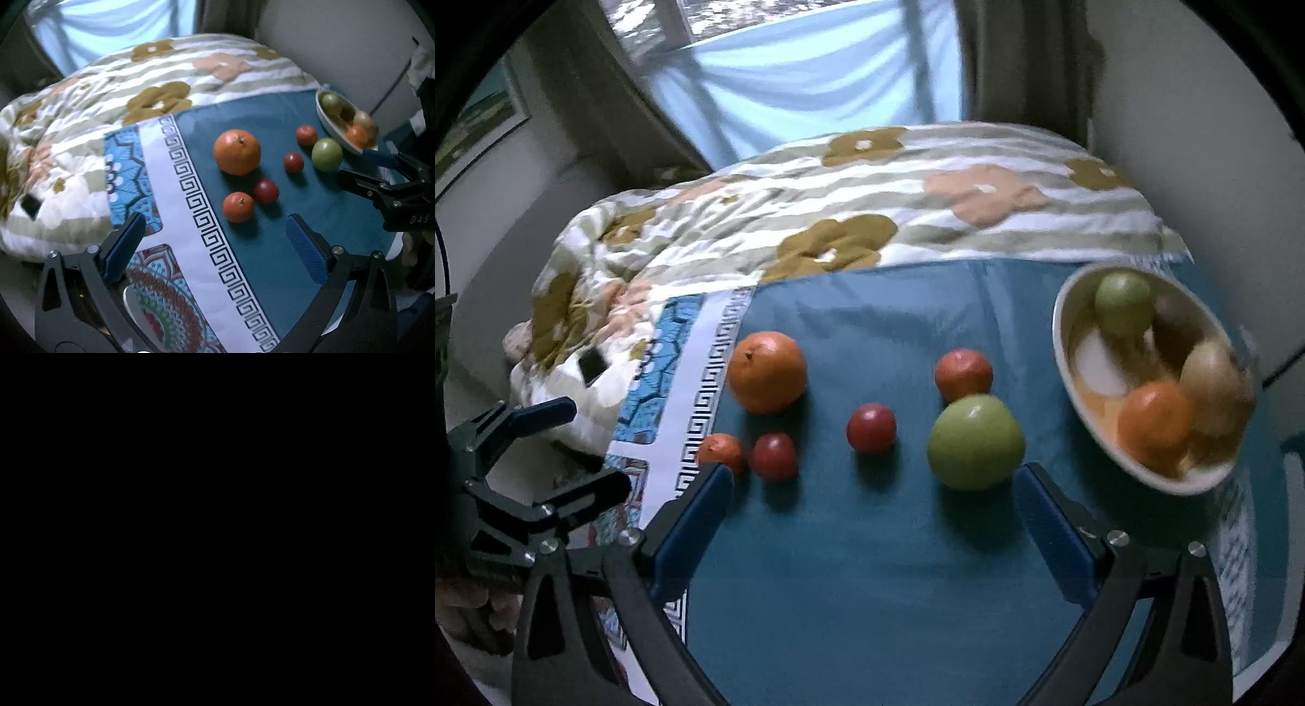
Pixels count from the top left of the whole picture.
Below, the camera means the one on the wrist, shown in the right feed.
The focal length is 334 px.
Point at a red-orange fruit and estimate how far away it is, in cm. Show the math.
Position in the image: (964, 376)
Endpoints: (936, 382), (991, 365)
Size in pixels = √((991 - 936)² + (382 - 365)²) = 58 px
True size ≈ 3.7 cm
Depth = focal length · true size / size in pixels = 334 · 3.7 / 58 = 21.3 cm
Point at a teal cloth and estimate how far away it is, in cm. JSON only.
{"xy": [870, 571], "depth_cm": 17.3}
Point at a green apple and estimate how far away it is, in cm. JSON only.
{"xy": [976, 443], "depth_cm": 15.9}
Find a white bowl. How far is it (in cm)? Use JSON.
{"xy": [1061, 347], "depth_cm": 18.9}
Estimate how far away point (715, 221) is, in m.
0.80
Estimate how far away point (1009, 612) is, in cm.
14.3
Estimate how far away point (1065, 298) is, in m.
0.21
